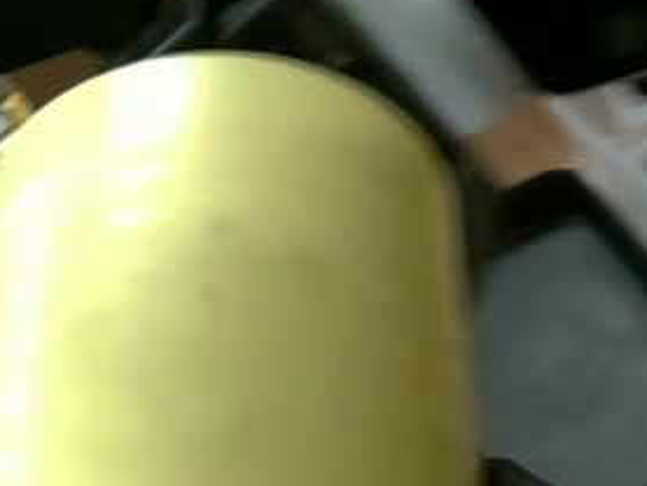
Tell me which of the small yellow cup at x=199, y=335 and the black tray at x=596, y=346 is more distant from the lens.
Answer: The black tray.
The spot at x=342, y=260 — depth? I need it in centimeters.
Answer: About 8.9 cm.
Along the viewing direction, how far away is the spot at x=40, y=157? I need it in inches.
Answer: About 3.8 in.
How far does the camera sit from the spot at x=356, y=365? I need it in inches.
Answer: About 3.3 in.
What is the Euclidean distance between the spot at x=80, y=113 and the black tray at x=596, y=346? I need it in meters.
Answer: About 0.495 m.
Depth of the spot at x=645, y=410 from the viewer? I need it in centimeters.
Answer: About 49.3 cm.
